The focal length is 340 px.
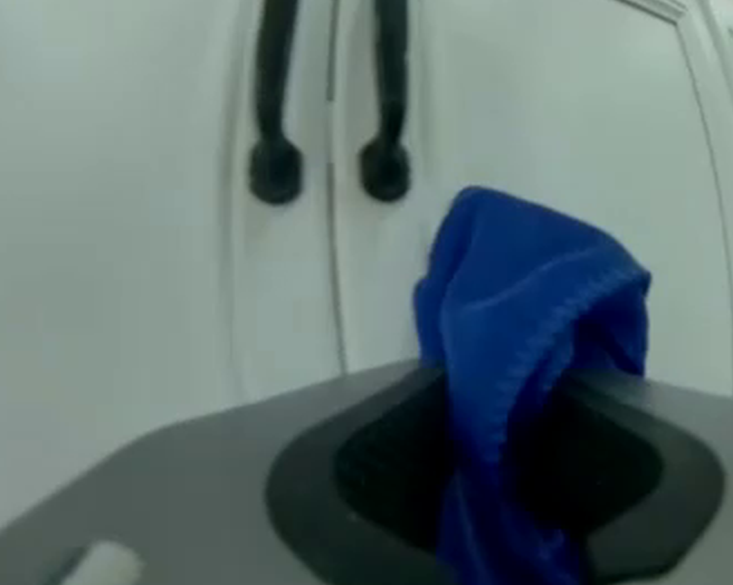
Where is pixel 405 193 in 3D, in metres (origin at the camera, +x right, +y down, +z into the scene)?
(0.012, -0.033, 0.111)

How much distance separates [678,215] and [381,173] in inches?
6.85

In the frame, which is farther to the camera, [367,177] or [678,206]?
[678,206]

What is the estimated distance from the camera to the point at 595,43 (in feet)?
0.388

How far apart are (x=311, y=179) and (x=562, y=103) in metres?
0.120

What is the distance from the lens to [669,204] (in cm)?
13.4

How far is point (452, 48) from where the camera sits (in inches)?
4.48

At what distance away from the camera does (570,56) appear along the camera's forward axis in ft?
0.389

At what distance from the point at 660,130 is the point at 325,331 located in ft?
0.674

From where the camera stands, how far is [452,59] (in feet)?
0.376

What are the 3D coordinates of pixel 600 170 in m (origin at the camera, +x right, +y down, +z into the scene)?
(0.111, -0.054, 0.128)

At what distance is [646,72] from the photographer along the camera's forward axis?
12.3 cm

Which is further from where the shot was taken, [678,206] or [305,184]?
[678,206]

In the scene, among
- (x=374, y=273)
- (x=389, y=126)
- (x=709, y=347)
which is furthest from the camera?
(x=709, y=347)

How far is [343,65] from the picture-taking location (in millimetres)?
106

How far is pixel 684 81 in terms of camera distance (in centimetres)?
12.6

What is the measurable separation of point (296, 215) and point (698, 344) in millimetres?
229
